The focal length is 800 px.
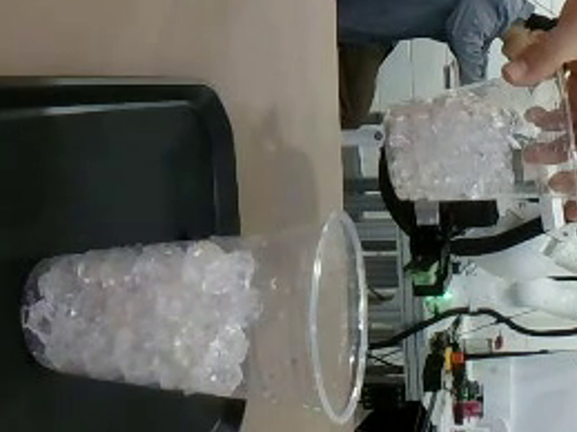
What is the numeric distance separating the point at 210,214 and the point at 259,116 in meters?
0.13

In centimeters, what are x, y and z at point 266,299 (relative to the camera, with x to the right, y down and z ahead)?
(-0.9, 3.3, 31.4)

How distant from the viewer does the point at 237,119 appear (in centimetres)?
63.3

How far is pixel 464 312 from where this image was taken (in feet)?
8.35

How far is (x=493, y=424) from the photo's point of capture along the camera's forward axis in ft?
8.52

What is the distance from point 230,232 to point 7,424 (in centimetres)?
27.2

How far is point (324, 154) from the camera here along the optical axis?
0.87 meters

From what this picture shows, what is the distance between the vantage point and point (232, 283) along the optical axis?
32.2cm

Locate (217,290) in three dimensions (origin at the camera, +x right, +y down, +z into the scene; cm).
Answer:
(-2.9, 3.0, 32.4)

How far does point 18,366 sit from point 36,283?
4.0 cm

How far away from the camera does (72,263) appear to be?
14.28 inches

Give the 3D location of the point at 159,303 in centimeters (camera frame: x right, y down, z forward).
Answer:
(-5.4, 3.6, 33.0)

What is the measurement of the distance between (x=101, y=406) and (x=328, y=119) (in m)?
0.53

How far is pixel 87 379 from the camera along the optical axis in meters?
0.42

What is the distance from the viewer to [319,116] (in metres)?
0.86

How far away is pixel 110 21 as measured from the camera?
0.44m

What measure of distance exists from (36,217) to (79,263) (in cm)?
4.0
